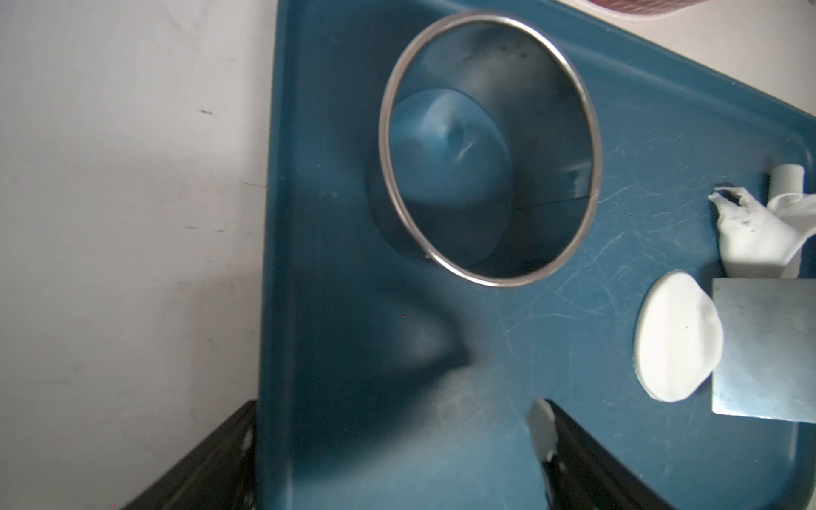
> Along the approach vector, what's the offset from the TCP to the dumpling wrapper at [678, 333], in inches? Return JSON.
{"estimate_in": 2.4}
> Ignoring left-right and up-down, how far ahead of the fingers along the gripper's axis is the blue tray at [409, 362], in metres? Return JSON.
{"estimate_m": 0.018}
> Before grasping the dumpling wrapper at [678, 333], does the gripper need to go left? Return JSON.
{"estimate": false}
